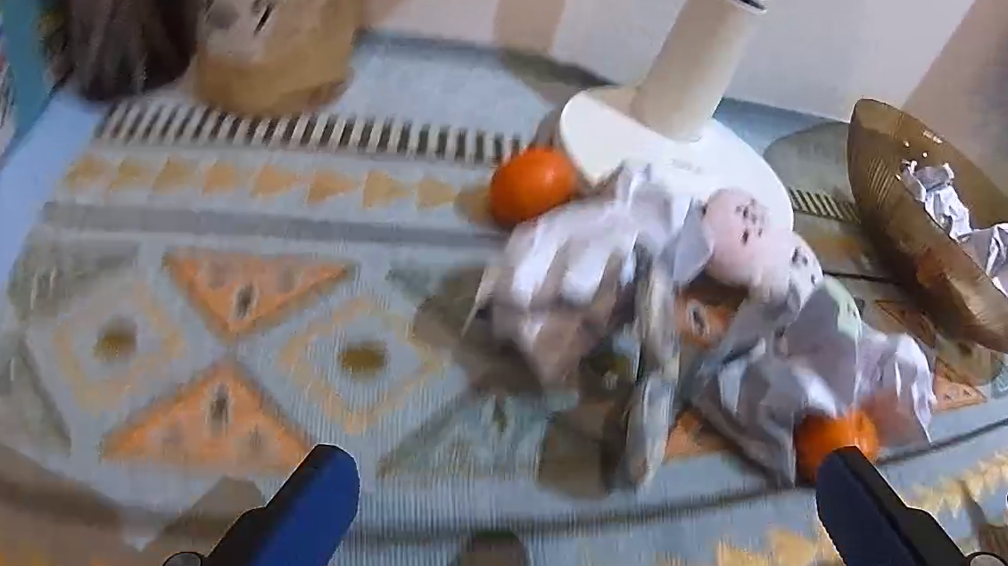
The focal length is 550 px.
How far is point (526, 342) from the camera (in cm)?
17.7
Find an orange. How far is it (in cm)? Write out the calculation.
Position in the image: (532, 180)
Endpoints: (489, 205), (570, 162)
Size in pixels = √((570 - 489)² + (205 - 162)²) = 92 px
Real size ≈ 4.0 cm
Depth = focal length × real size / size in pixels = 550 × 4.0 / 92 = 23.9 cm
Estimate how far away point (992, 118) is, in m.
0.471
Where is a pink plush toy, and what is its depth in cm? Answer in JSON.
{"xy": [760, 257], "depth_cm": 24.0}
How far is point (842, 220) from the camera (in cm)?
38.6
